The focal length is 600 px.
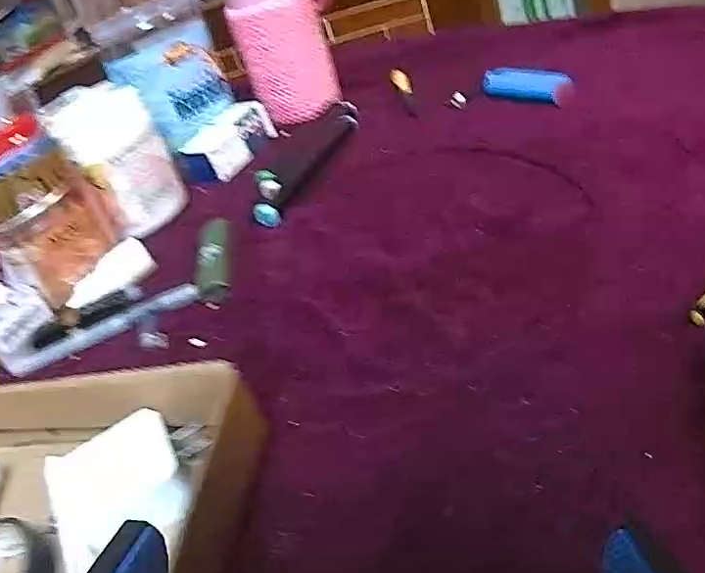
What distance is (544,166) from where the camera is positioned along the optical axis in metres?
0.366

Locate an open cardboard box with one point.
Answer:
(195, 424)

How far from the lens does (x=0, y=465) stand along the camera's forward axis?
278 mm

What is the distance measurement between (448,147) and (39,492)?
34.2 centimetres

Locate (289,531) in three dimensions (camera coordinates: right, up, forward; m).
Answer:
(-0.024, -0.089, 0.207)

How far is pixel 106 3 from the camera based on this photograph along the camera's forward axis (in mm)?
447

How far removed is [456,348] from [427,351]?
13mm

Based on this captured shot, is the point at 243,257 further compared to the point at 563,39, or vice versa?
the point at 563,39

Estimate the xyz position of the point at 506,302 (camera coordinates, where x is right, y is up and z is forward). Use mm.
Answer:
(71, -7, 273)

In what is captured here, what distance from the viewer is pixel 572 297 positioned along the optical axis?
26.3 cm

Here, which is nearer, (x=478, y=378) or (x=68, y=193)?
(x=478, y=378)

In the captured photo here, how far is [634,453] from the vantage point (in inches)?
7.45

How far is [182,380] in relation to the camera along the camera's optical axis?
0.234 meters

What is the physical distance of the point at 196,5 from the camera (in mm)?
484

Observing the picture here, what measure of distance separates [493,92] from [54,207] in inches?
13.69

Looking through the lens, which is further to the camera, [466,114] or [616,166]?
[466,114]

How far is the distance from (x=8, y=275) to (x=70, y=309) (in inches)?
2.65

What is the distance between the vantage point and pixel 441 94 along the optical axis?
512 millimetres
